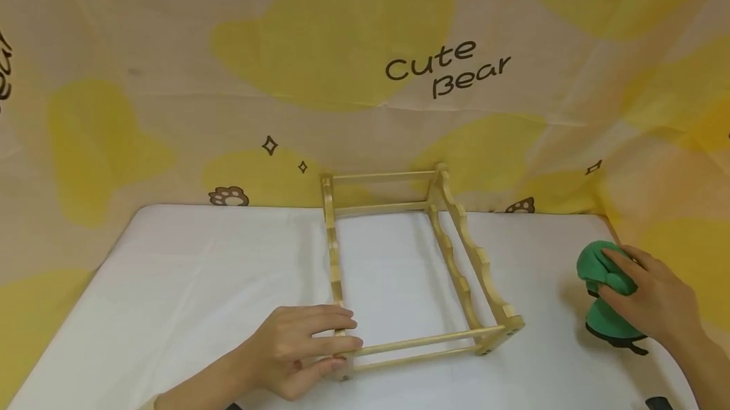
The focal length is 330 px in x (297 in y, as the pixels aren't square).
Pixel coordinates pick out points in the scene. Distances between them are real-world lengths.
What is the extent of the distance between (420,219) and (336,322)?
14.22 inches

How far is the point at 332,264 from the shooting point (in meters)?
0.46

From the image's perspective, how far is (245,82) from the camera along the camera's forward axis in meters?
0.48

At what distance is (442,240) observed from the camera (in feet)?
2.06

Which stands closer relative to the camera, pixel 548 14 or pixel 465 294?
pixel 548 14

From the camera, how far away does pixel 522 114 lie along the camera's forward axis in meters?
0.51

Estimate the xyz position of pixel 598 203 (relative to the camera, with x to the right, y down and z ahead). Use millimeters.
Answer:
(536, -4, 698)

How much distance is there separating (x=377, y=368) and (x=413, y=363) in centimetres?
5.3

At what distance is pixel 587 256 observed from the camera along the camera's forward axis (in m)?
0.47

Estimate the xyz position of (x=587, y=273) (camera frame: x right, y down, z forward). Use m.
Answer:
(0.336, 0.116, 0.459)

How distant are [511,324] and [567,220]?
1.358 ft

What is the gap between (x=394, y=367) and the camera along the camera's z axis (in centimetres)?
47.0

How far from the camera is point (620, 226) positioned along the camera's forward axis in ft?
2.06

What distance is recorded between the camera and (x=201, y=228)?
668mm

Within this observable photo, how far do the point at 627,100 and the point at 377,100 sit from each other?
42.8cm

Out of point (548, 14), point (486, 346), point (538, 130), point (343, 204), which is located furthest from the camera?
point (343, 204)

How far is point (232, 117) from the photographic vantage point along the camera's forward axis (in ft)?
1.73

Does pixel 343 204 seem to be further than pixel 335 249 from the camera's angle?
Yes

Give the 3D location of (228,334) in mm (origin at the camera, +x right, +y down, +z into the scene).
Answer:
(-205, 218, 517)

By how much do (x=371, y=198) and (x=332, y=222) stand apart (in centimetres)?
21.3

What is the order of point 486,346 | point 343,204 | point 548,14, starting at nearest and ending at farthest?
point 548,14 < point 486,346 < point 343,204

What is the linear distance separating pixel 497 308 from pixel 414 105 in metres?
0.35
